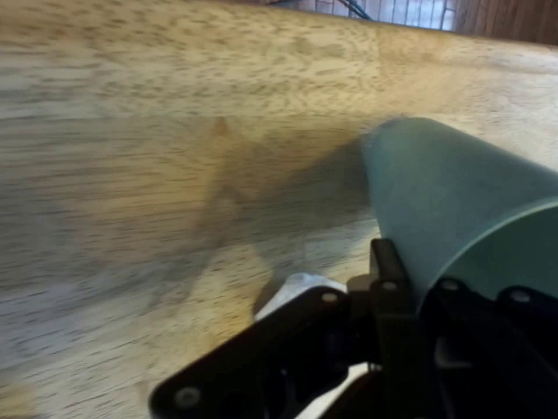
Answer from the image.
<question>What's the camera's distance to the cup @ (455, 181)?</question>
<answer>The cup @ (455, 181) sits about 15.2 cm away.</answer>
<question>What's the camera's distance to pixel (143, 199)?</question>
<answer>Pixel (143, 199) sits about 19.4 cm away.</answer>
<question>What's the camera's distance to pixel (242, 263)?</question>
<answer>Pixel (242, 263) sits about 23.1 cm away.</answer>
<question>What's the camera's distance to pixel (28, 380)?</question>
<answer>Pixel (28, 380) sits about 19.6 cm away.</answer>
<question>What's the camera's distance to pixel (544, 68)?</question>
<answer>Pixel (544, 68) sits about 30.1 cm away.</answer>
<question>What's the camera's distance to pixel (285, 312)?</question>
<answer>Pixel (285, 312) sits about 11.3 cm away.</answer>
